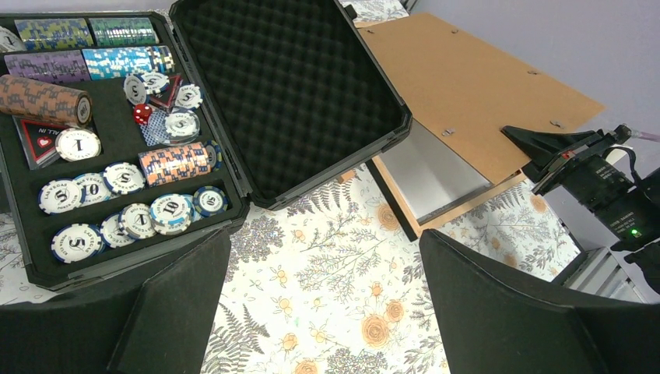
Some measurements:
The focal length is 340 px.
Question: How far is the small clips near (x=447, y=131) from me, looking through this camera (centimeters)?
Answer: 46.2 cm

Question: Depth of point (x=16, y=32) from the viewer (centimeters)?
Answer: 38.6 cm

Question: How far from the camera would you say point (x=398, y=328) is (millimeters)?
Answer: 453 mm

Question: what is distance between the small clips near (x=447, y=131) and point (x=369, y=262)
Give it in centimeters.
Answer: 21.4 cm

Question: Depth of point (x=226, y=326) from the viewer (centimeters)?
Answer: 37.9 cm

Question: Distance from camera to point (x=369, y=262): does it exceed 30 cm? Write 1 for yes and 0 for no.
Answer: 1

